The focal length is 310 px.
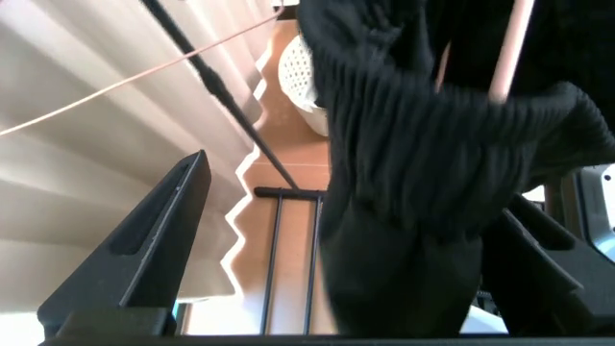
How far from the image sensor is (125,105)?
2.146ft

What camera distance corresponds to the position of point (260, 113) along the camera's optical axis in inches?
57.41

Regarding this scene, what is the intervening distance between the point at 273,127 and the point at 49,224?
1.00 meters

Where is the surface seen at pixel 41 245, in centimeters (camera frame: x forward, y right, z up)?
(56.8, -48.2, -13.2)

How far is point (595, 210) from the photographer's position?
1.161ft

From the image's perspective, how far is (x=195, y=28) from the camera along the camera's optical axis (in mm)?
902

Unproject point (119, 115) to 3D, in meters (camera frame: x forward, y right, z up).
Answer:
(0.650, -0.387, 0.121)

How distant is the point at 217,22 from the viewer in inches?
41.04

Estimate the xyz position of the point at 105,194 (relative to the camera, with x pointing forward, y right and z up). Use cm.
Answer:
(64.3, -41.3, -4.4)

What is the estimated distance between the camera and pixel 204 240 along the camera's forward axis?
1043 mm

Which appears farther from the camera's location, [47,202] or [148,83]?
[148,83]

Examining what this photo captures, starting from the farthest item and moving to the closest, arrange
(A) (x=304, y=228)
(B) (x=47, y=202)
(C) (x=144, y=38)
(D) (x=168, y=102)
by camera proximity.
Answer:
1. (A) (x=304, y=228)
2. (D) (x=168, y=102)
3. (C) (x=144, y=38)
4. (B) (x=47, y=202)

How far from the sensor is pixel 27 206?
50.8 centimetres

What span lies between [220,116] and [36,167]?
0.61m

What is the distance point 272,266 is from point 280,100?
766mm

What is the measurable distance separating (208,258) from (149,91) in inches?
24.32

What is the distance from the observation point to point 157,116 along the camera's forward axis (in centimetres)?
78.0

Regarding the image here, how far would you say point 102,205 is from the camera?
2.022 ft

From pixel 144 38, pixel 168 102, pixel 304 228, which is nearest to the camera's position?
pixel 144 38

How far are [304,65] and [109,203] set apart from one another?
93.1cm

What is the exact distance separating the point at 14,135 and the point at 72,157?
0.11 meters

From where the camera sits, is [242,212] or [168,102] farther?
[242,212]

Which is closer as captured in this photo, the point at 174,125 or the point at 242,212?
the point at 174,125
